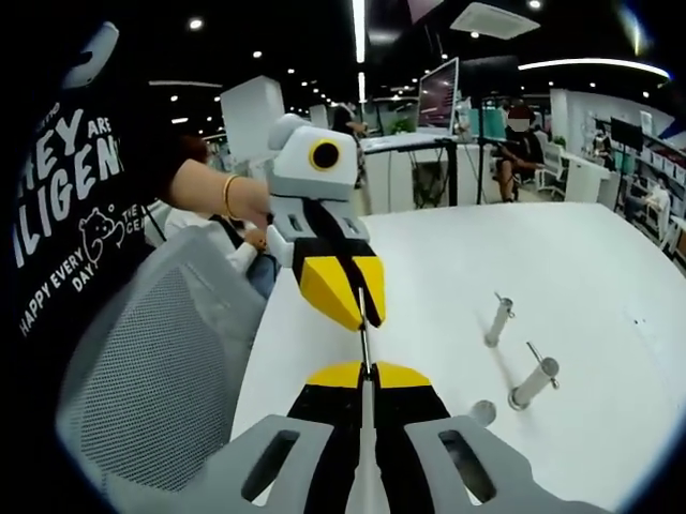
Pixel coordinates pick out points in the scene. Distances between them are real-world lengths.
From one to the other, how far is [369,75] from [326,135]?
556.5 centimetres

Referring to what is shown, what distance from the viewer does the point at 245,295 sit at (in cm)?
31.6

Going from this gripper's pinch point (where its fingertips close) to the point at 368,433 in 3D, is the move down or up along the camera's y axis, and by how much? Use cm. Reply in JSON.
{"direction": "down", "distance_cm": 9.0}

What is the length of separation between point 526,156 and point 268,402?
95.86 inches

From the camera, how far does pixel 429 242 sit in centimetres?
41.2

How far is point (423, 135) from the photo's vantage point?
0.602 metres

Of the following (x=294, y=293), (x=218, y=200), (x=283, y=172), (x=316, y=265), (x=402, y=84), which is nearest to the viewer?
(x=316, y=265)

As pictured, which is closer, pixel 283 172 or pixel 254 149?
pixel 283 172

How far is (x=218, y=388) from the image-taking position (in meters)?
0.206

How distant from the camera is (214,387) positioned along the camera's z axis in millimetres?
203

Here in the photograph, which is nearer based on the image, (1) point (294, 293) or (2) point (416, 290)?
(2) point (416, 290)

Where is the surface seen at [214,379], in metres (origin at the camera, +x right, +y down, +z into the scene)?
(-0.174, 0.144, 0.209)

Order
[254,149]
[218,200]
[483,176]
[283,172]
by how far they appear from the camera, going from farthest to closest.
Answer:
[254,149] > [483,176] > [218,200] > [283,172]

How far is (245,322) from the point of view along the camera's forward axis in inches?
11.73

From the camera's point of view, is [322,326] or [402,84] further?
[402,84]

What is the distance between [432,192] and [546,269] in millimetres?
1908

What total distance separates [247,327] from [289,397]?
145 mm

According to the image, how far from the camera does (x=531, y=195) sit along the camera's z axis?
191.0 cm

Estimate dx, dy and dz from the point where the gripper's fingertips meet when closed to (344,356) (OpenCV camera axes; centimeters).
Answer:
(-1.8, 4.2, 10.9)

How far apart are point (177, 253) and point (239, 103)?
4.268 m

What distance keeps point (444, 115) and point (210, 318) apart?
0.700 m

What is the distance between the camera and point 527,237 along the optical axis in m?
0.380

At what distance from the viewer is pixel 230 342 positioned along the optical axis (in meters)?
0.262

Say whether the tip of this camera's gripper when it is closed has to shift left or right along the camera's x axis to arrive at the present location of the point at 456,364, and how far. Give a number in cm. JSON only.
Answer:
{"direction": "right", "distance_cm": 9.8}

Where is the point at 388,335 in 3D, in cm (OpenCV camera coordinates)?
(3.6, 8.6, 25.1)

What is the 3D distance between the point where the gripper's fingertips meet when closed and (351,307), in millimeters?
40

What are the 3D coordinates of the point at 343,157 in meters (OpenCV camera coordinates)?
(-0.012, -0.087, 0.178)
